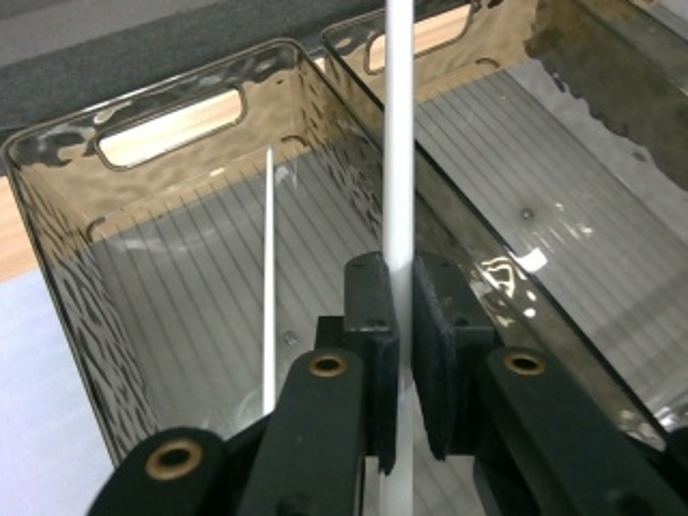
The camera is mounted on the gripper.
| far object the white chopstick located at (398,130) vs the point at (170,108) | the point at (170,108) |
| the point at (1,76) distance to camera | 122.3 centimeters |
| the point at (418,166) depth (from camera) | 21.9 centimeters |
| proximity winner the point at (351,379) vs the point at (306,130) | the point at (351,379) |
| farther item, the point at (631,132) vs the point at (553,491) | the point at (631,132) |
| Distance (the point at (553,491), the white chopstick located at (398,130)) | 6.1 centimeters |
